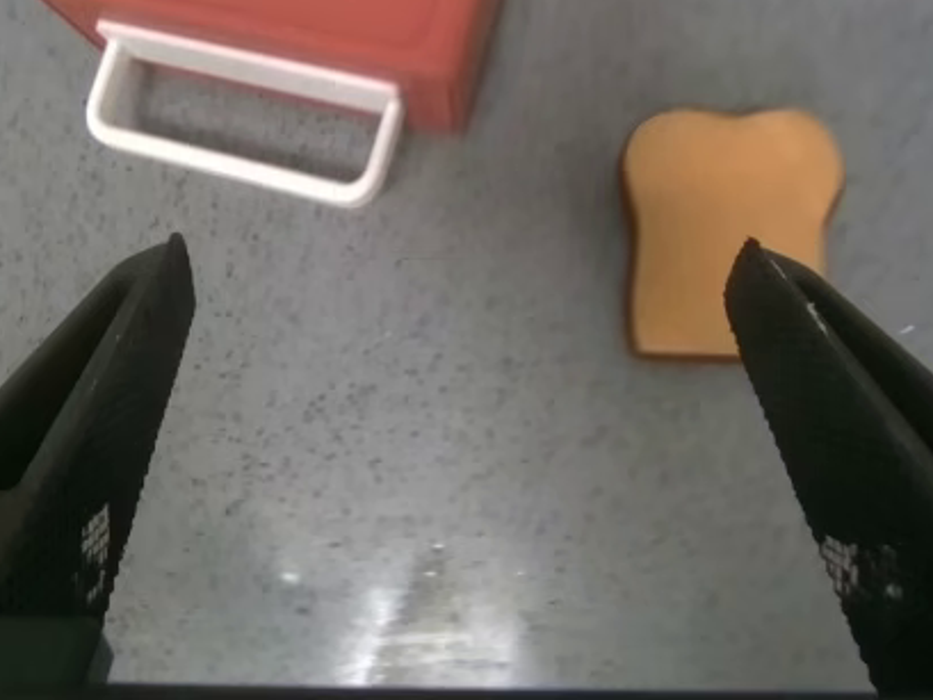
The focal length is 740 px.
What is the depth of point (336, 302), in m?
0.371
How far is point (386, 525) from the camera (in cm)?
35.4
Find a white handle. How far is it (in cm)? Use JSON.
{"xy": [313, 83], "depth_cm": 33.2}
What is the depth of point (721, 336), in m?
0.327
